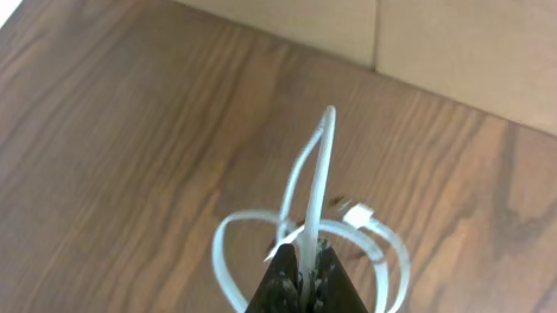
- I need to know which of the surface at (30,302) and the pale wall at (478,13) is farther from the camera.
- the surface at (30,302)
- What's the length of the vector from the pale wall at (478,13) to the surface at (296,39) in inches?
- ~7.0 inches
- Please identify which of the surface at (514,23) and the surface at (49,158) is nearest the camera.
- the surface at (514,23)
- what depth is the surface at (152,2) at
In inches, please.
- ~16.6 inches
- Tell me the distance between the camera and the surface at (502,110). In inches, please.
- ~11.8 inches
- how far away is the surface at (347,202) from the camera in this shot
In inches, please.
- ~12.4 inches
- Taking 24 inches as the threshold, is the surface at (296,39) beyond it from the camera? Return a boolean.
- false
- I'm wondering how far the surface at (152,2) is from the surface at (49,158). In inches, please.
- ~7.7 inches
